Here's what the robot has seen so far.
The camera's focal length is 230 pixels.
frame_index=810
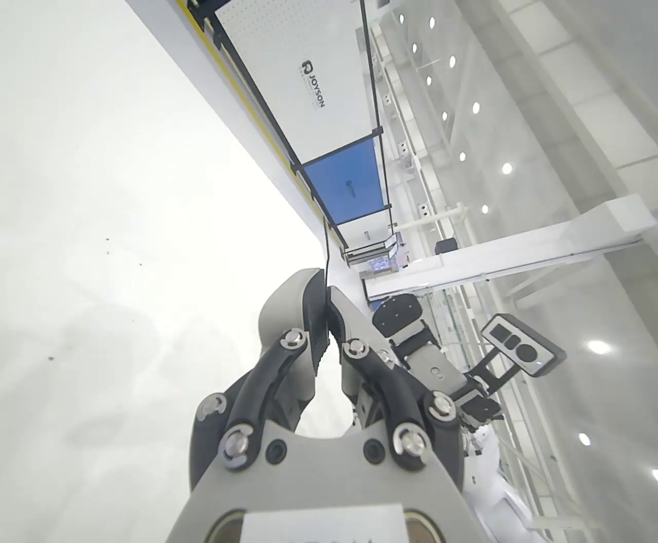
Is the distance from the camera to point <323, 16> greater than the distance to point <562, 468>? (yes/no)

No.

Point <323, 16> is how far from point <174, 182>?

Around 5.2 feet.

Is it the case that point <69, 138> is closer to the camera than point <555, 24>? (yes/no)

Yes.

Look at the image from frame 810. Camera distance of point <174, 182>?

Roughly 0.8 feet.

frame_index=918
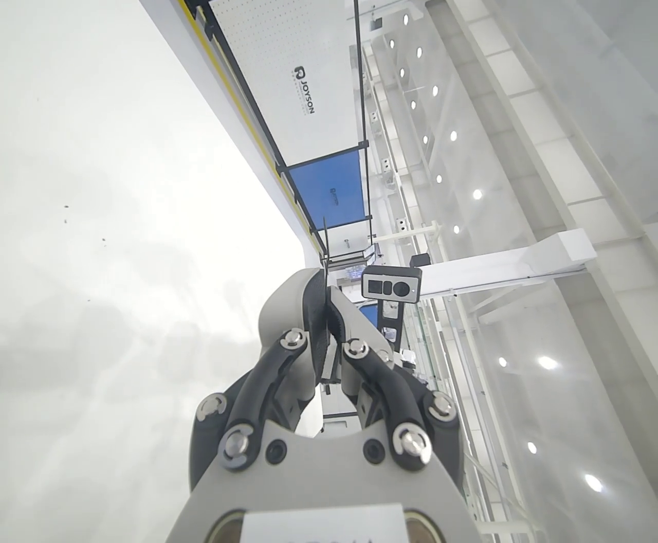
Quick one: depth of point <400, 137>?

The depth is 15.5 feet.

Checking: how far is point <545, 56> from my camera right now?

9.7 feet or so.

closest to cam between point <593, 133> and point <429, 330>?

Point <593, 133>, by the look of it.

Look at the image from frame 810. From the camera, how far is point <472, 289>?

Its depth is about 13.8 feet.

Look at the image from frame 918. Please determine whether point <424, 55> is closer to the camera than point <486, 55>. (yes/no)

No.

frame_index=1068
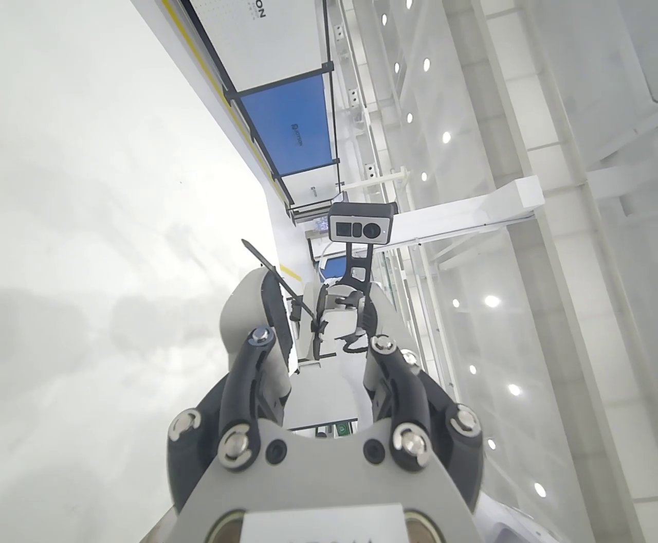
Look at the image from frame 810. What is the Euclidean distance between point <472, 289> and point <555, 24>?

Looks like 11.7 feet.

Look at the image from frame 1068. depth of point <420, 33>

Its depth is about 11.3 feet.

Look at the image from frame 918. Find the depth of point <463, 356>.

Estimated at 13.6 feet.

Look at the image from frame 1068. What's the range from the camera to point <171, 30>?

That's 3.8 feet.

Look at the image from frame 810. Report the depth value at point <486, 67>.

It's about 10.8 feet away.

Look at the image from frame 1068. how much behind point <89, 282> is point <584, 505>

My estimate is 7.9 feet.

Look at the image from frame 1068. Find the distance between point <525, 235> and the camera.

Approximately 9.4 feet.

